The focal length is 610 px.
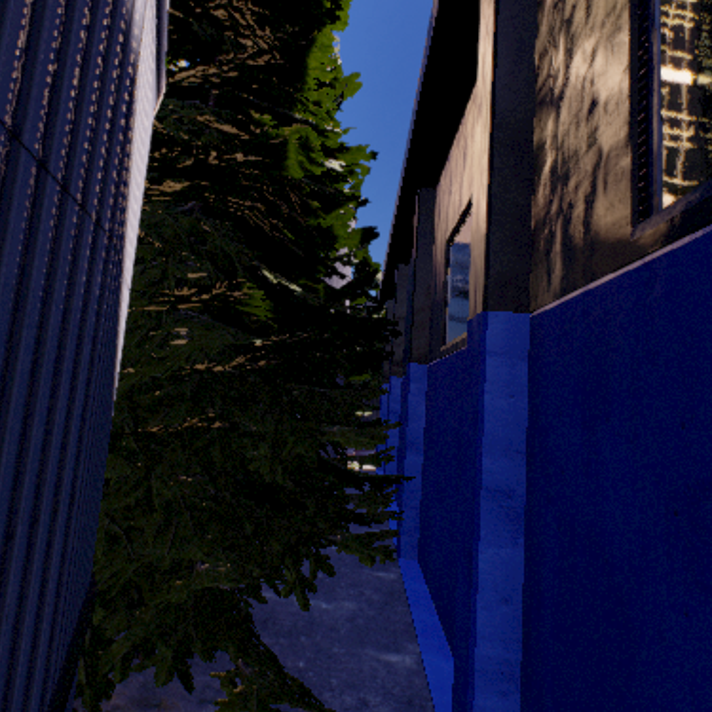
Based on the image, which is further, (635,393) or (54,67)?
(635,393)

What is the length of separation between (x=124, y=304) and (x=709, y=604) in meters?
3.40

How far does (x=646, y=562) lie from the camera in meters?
3.96

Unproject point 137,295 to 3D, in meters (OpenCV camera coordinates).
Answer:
(-3.27, -0.94, 8.79)

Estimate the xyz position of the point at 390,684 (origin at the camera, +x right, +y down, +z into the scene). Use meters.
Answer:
(0.44, 4.65, 9.38)

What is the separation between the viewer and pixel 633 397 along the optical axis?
4187 mm

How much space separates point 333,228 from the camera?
12.4m

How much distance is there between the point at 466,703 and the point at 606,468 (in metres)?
3.46

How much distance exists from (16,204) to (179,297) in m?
5.36

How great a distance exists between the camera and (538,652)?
19.7ft

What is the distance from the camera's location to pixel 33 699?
2004 millimetres

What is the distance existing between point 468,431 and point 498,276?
1.85 m

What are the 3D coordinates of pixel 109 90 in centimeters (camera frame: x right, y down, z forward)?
(-86, -93, 197)

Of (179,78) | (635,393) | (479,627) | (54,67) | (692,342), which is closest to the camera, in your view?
(54,67)

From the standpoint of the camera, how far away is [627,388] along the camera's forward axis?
14.0 feet

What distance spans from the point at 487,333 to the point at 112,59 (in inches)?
211

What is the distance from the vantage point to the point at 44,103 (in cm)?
144

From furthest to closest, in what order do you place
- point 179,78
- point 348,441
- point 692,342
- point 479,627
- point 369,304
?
point 369,304
point 179,78
point 348,441
point 479,627
point 692,342

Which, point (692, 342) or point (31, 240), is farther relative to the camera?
point (692, 342)

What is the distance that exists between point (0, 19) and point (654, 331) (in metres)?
3.81

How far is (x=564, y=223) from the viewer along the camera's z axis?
5.70 metres

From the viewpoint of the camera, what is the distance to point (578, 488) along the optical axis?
5.14 metres

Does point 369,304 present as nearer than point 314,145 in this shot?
No
